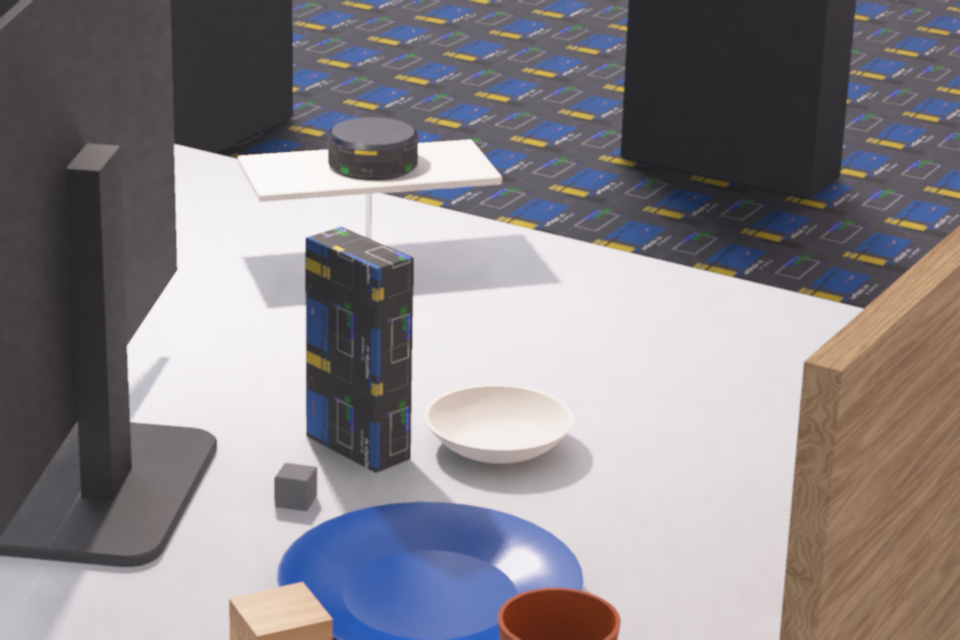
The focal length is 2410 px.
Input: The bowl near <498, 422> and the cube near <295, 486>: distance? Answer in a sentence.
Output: The distance is about 0.2 meters.
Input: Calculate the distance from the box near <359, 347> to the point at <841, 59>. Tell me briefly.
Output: Around 2.5 meters, point to point.
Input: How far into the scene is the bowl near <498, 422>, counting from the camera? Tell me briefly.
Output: 2.0 meters, roughly.
